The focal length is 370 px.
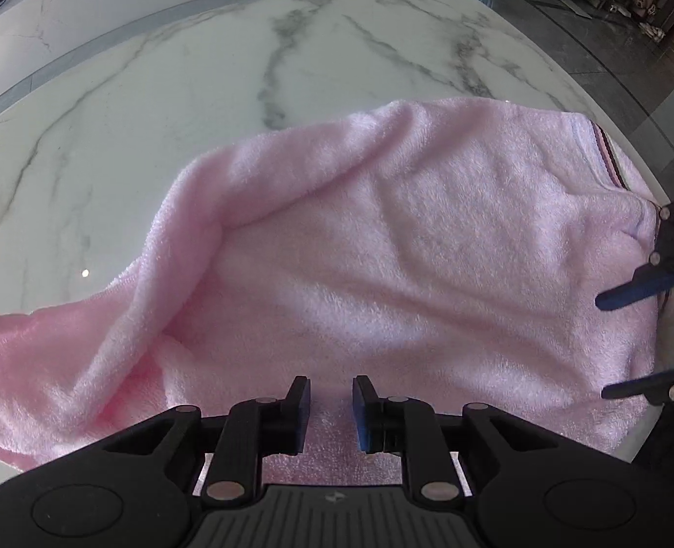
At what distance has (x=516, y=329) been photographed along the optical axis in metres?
0.190

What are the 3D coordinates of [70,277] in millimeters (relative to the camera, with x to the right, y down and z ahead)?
(-165, -1, 184)

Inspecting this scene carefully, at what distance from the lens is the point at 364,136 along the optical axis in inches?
8.38

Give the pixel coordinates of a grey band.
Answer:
[56, 65]

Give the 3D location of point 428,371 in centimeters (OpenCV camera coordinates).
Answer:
(4.5, 4.8, 17.3)

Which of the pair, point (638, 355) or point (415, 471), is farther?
point (638, 355)

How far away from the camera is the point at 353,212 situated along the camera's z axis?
0.668 ft

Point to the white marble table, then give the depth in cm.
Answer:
(130, 119), 23.4 cm

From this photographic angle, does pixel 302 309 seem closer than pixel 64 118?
Yes

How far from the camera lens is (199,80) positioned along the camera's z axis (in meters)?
0.256

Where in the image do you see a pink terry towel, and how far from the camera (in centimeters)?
(399, 266), 19.3 centimeters

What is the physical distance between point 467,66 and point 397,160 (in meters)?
0.190

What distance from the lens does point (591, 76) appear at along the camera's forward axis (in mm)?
1163

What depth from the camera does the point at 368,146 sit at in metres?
0.214

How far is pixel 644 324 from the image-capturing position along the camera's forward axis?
18.3cm

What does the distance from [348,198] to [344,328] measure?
0.077 meters

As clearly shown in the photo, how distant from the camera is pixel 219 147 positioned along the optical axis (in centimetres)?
23.1

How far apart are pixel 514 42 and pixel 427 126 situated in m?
0.295

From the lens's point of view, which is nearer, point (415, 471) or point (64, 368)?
point (415, 471)

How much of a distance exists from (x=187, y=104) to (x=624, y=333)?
35.4 cm
